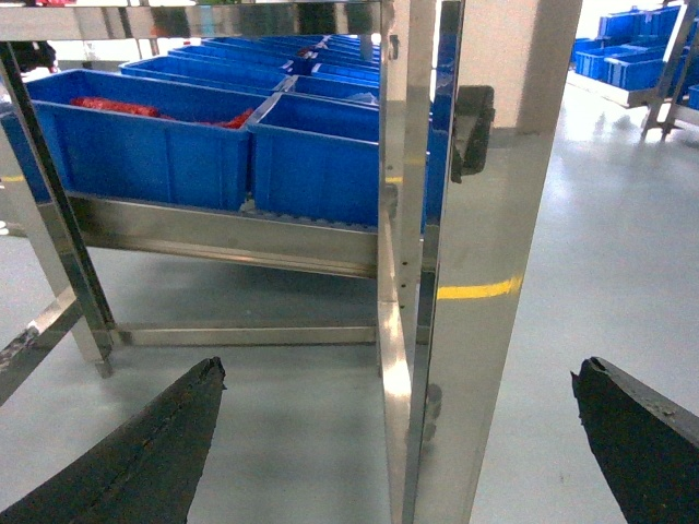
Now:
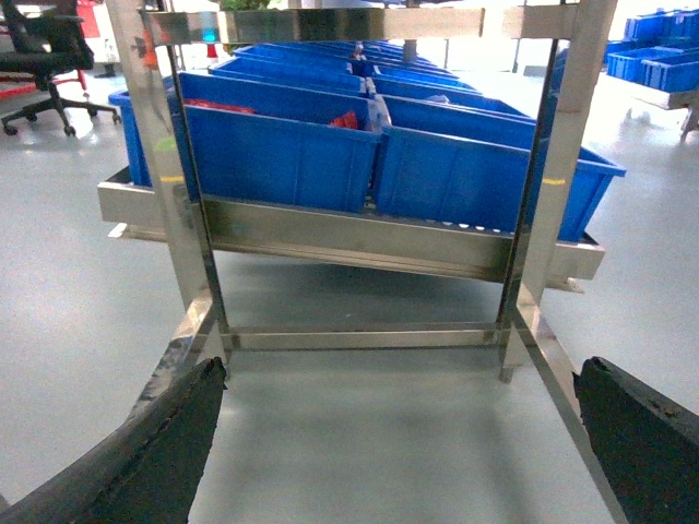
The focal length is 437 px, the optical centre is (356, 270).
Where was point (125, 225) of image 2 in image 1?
[4, 222]
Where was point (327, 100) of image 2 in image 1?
[227, 99]
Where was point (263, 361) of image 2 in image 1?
[150, 358]
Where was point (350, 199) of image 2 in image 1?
[224, 196]
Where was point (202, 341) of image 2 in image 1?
[54, 337]
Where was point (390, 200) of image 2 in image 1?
[266, 197]
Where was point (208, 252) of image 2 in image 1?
[71, 251]
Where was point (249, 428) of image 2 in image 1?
[115, 423]
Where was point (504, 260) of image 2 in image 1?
hidden
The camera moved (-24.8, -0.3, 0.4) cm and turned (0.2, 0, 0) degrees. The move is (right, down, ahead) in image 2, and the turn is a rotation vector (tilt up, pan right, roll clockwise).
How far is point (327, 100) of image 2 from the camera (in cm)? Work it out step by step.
Match in image 1: (227, 99)
Lens distortion: small
With the camera's turn undone = (227, 99) rotated by (-0.2, 0, 0) degrees = (227, 101)
Parallax in x = 227 - 327 = -100 px
Pixels from centre = 227 - 356 = -129 px
Depth = (focal length * move right - pixels from centre * move ahead) / parallax = (437 * (-24.8) - (-129) * 0.4) / (-100) = (-10837.6 - (-51.6)) / (-100) = -10786 / (-100) = 107.9 cm
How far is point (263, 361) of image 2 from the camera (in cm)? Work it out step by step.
Match in image 1: (150, 358)
Lens distortion: small
With the camera's turn undone = (150, 358) rotated by (-0.2, 0, 0) degrees = (150, 360)
Parallax in x = 150 - 263 = -113 px
Pixels from centre = 150 - 356 = -206 px
Depth = (focal length * move right - pixels from centre * move ahead) / parallax = (437 * (-24.8) - (-206) * 0.4) / (-113) = (-10837.6 - (-82.4)) / (-113) = -10755.2 / (-113) = 95.2 cm
